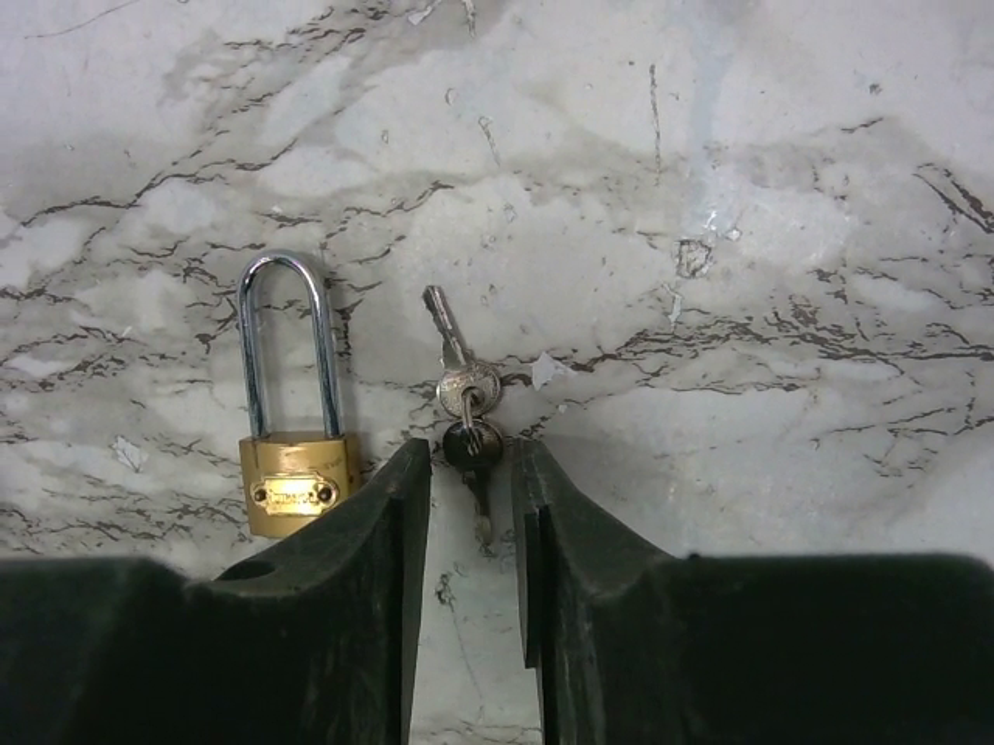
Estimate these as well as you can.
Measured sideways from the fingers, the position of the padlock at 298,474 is 4 cm left.
